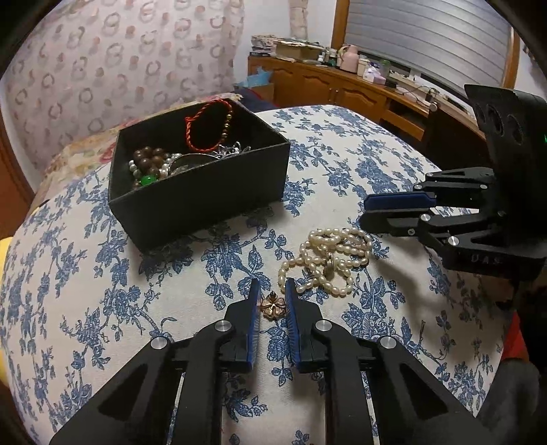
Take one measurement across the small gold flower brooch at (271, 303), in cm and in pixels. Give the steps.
True span: about 1.7 cm
Endpoints: (269, 293), (276, 320)
Apparent span = sqrt((276 - 269)^2 + (320 - 293)^2) = 28 px
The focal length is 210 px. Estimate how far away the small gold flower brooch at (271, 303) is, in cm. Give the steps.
Depth = focal length * true span / apparent span = 210 * 1.7 / 28 = 12.8 cm
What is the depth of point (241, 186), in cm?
14.5
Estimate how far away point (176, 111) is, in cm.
17.9
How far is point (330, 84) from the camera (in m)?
1.163
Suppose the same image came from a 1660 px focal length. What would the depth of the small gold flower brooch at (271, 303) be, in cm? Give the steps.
Depth = focal length * true span / apparent span = 1660 * 1.7 / 28 = 100.8 cm
